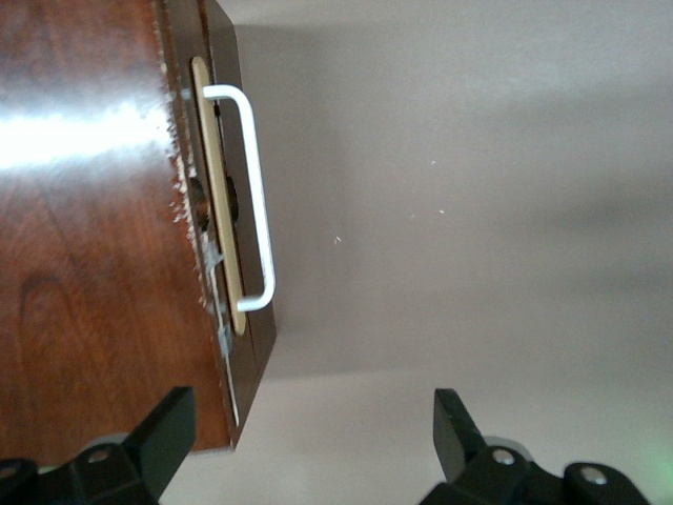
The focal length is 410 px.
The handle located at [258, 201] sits 18.1cm from the gripper's fingertips.
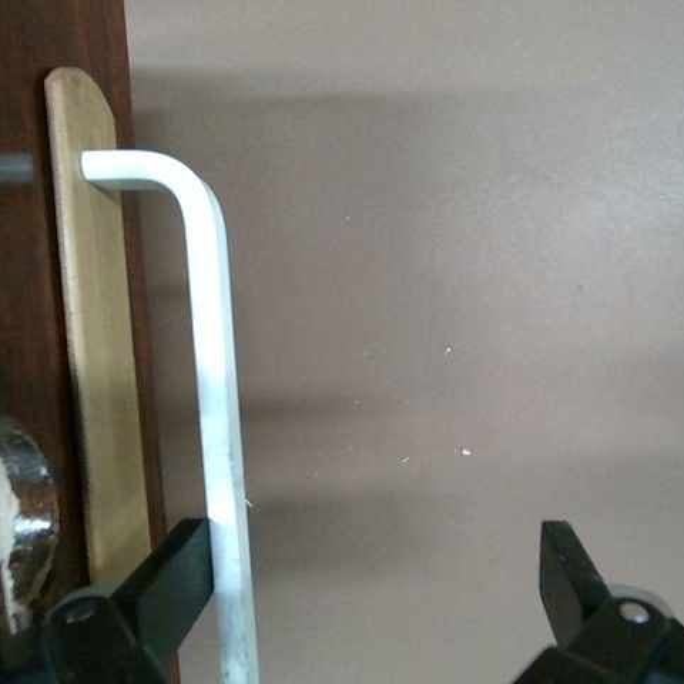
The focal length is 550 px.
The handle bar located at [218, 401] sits 6.7cm from the gripper's fingertips.
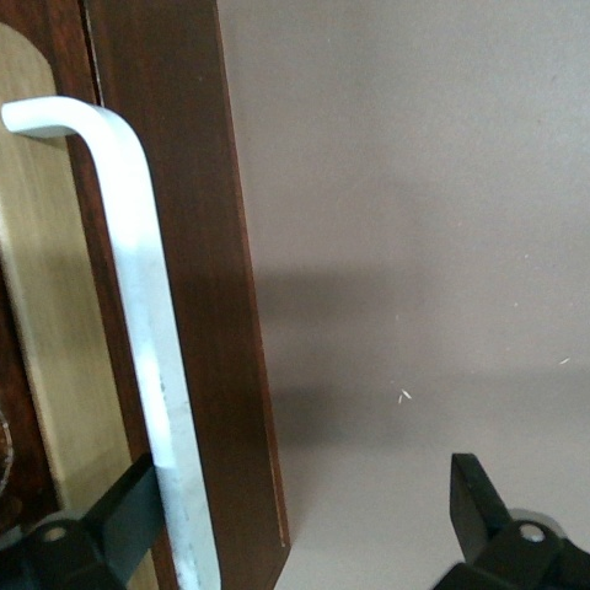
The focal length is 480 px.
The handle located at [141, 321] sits 8.0cm from the gripper's fingertips.
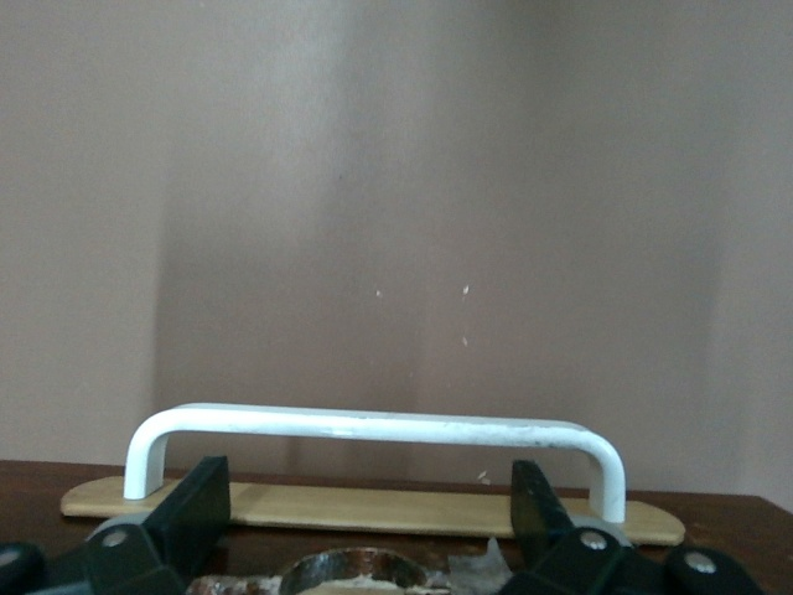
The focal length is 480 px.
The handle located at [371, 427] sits 2.2cm from the gripper's fingertips.
